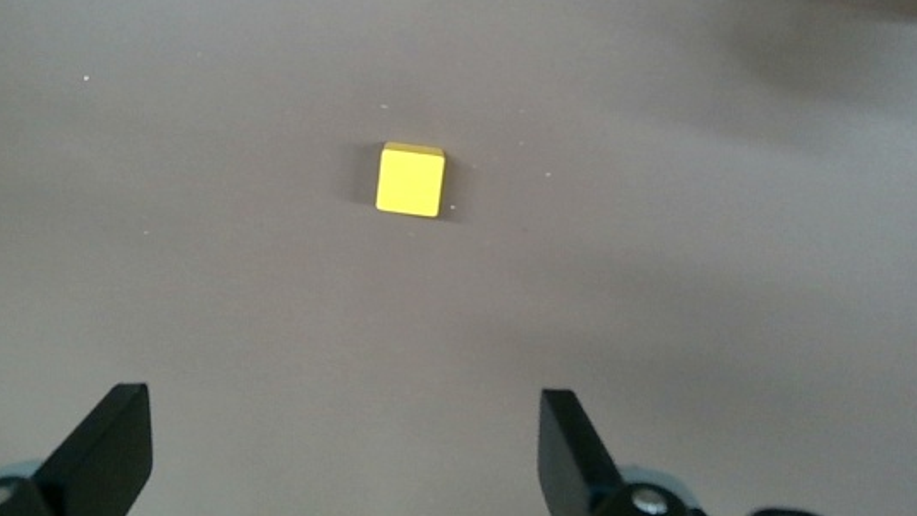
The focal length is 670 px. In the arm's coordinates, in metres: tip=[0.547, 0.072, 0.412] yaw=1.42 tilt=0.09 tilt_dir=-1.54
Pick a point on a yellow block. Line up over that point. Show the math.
Yellow block: pixel (412, 170)
Spot straight below the gripper: (417, 177)
Gap right in the image ≈ -0.004 m
Gap up in the image ≈ 0.005 m
Image right, in the arm's axes = (cos(yaw), sin(yaw)) = (cos(1.42), sin(1.42)) = (0.150, 0.989)
Image up, in the arm's axes = (-sin(yaw), cos(yaw)) = (-0.989, 0.150)
Move = gap right · image right + gap up · image up = -0.004 · (0.150, 0.989) + 0.005 · (-0.989, 0.150) = (-0.006, -0.003) m
New position = tip + move = (0.547, 0.072) + (-0.006, -0.003) = (0.541, 0.069) m
Distance to move = √((-0.006)² + (-0.003)²) = 0.007 m
Lined up to begin with (within 0.02 m)? 0.007 < 0.02, so yes
